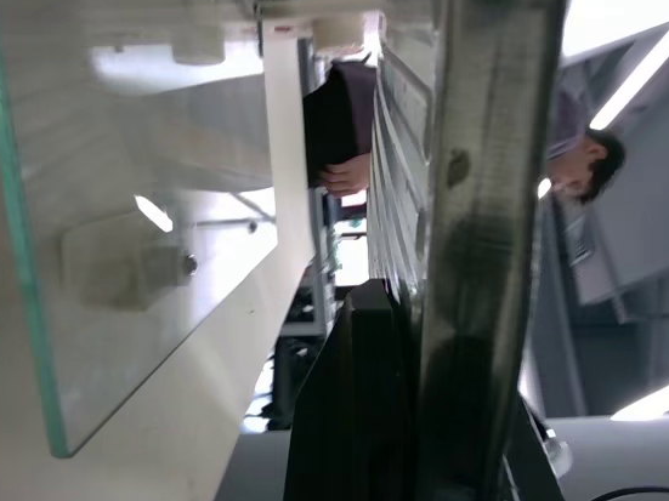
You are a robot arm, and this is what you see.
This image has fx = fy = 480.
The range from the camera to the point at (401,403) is 0.061 metres.
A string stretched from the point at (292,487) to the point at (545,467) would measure 0.035 metres.
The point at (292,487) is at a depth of 0.060 metres.
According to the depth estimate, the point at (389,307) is 0.075 metres from the camera.
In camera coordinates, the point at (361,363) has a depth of 0.066 metres.
